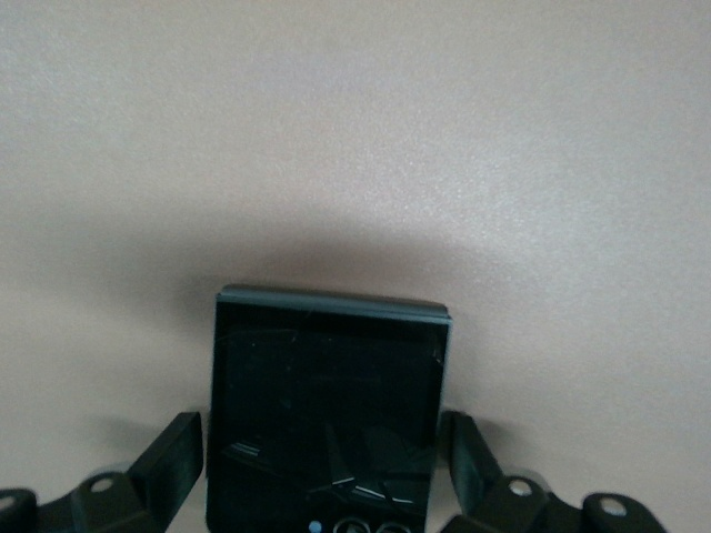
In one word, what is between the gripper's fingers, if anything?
Device
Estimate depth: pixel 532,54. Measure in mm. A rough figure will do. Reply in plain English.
The photo places pixel 532,54 at a depth of 137 mm.
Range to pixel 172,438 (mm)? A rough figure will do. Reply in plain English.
Pixel 172,438 has a depth from the camera of 130 mm.
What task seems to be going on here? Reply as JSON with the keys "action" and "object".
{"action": "grasping or placing", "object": "flat black glossy device"}
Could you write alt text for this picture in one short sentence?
A glossy black rectangular device sits between two black gripper fingers against a plain pale surface.
